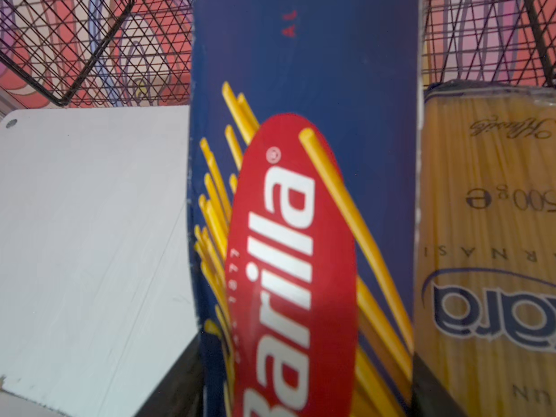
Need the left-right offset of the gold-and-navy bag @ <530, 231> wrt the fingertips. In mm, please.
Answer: 95 mm to the right
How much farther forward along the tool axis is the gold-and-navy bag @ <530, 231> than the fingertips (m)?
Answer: about 0.032 m
